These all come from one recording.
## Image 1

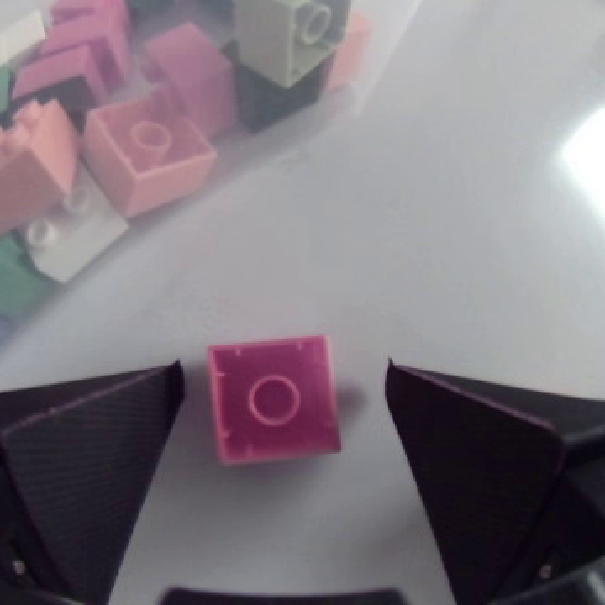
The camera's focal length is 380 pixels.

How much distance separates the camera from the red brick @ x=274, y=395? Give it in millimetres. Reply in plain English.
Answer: In this image, the depth of the red brick @ x=274, y=395 is roughly 96 mm.
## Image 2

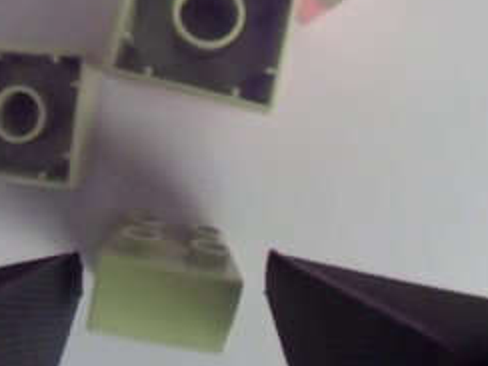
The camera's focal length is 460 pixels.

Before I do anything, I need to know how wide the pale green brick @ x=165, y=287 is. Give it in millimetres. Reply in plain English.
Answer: For the pale green brick @ x=165, y=287, the width is 31 mm.
